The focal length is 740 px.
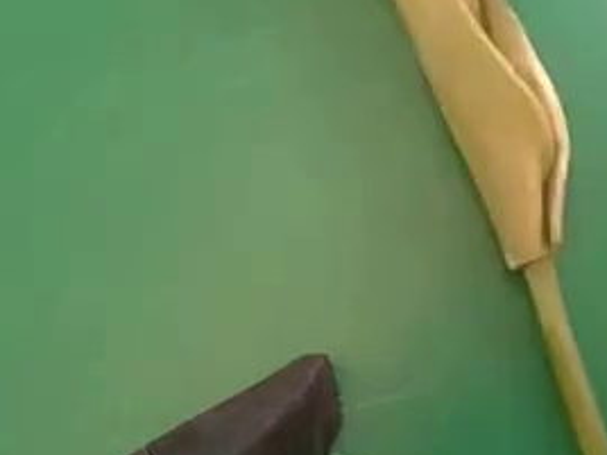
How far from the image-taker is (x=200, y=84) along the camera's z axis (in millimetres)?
116

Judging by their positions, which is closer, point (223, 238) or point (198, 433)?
point (198, 433)

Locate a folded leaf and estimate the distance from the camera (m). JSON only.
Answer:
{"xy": [488, 102], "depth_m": 0.104}

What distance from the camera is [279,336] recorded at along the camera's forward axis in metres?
0.104

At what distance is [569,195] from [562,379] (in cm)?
2.7

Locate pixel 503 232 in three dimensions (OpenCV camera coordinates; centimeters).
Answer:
(2.8, 0.1, 10.1)

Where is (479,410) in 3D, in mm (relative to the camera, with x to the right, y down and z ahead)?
(24, 25, 97)

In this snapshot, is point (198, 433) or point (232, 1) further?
point (232, 1)

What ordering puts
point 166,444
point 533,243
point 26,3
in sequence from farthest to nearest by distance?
point 26,3
point 533,243
point 166,444

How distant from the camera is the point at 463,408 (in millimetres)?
97

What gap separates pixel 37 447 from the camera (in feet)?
0.342

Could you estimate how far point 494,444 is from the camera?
3.75 inches

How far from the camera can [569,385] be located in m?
0.096

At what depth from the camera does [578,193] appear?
10.3 cm

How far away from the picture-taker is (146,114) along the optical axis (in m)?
0.115

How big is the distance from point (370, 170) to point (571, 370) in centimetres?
4.1

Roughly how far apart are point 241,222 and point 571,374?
5.2 centimetres
